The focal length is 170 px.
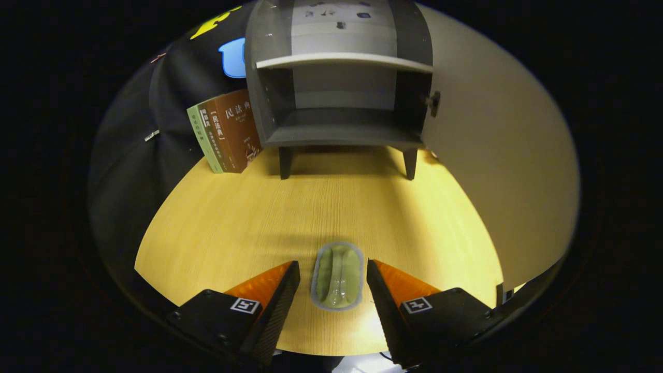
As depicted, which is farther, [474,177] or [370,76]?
[370,76]

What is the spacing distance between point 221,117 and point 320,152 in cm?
31.5

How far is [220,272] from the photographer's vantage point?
23.3 centimetres

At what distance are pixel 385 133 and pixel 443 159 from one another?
0.157 m

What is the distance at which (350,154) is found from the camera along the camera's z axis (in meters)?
0.492

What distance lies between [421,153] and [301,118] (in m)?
0.405

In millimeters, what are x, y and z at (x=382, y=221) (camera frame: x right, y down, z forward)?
(90, 64, 320)

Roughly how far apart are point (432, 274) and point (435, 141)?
0.279 m

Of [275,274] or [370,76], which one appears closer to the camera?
[275,274]

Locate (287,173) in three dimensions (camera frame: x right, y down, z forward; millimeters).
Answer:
(-122, -58, 414)

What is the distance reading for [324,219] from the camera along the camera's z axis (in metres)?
0.326

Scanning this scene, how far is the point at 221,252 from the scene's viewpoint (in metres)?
0.264

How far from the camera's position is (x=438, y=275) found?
0.231 m

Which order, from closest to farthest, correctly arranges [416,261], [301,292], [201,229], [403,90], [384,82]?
[301,292] → [416,261] → [201,229] → [403,90] → [384,82]

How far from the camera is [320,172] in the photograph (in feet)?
1.408

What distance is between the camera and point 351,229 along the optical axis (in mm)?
310

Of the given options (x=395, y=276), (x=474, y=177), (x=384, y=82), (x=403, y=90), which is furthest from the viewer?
(x=384, y=82)

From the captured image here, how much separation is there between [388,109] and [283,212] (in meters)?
0.526

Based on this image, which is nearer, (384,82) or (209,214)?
(209,214)

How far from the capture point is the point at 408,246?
0.279 m

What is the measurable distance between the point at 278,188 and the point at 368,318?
36.3 centimetres

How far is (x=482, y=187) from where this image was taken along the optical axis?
158 mm

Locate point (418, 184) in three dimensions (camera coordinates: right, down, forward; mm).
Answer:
(209, -27, 397)
